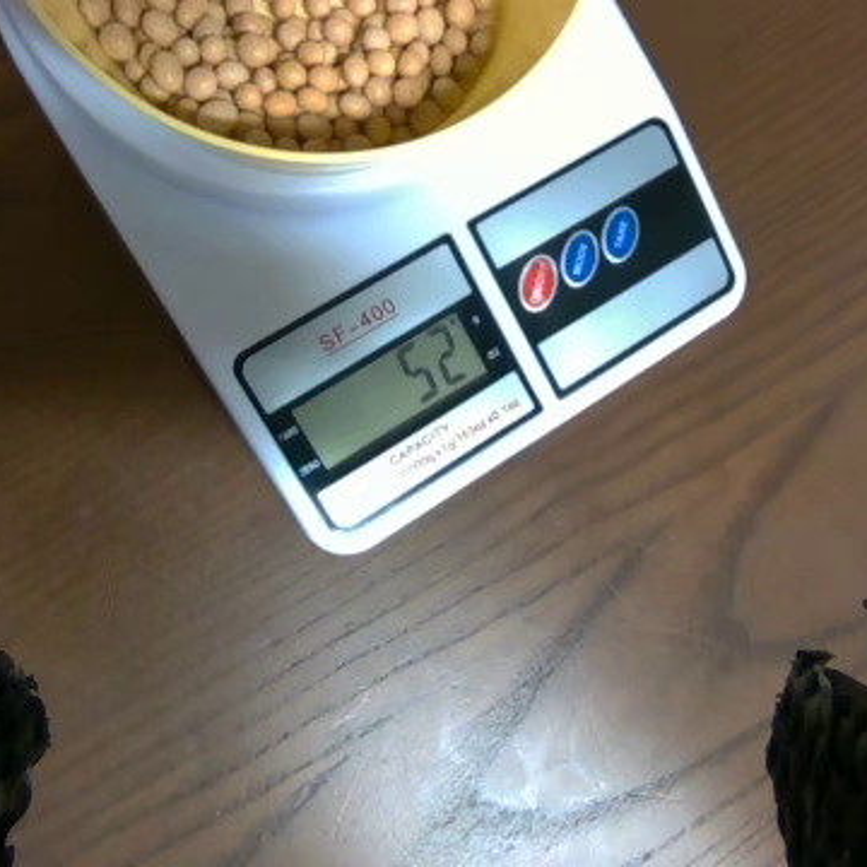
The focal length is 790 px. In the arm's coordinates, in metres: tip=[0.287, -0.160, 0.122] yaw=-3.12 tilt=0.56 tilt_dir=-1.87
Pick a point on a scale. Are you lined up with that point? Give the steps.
Scale: pixel (605, 314)
Going straight down, the gripper lands at: (322, 582)
Error right in the picture ≈ 0.078 m
Error up in the picture ≈ 0.077 m
Picture right, in the arm's axes = (cos(yaw), sin(yaw)) = (cos(-3.12), sin(-3.12)) = (-1.000, -0.022)
Picture up, in the arm's axes = (-sin(yaw), cos(yaw)) = (0.022, -1.000)
Move = error right × picture right + error up × picture up = 0.078 × (-1.000, -0.022) + 0.077 × (0.022, -1.000) = (-0.076, -0.079) m
Target = tip + move = (0.287, -0.160) + (-0.076, -0.079) = (0.211, -0.239) m
Distance to move = √((-0.076)² + (-0.079)²) = 0.110 m
Lined up (within 0.02 m)? 0.110 ≥ 0.02, so no
